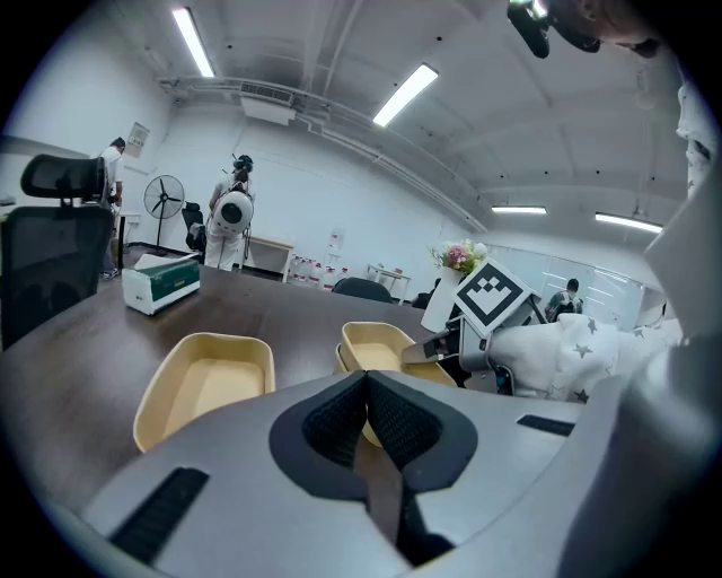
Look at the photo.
The 3D distance between the spot at x=425, y=164 and the spot at x=289, y=173 comes to 9 feet.
As far as I can tell, the spot at x=289, y=173 is 9 feet from the camera.
The range from the camera to the spot at x=341, y=237 is 11 feet.
In this image, the depth of the spot at x=425, y=164 is roughly 11 feet.
From where the picture was taken, the spot at x=406, y=237 is about 12 feet away.
Looking through the camera, the spot at x=337, y=140 is about 8 feet away.
Of the spot at x=234, y=289 and the spot at x=461, y=261, the one nearer the lens is the spot at x=234, y=289.
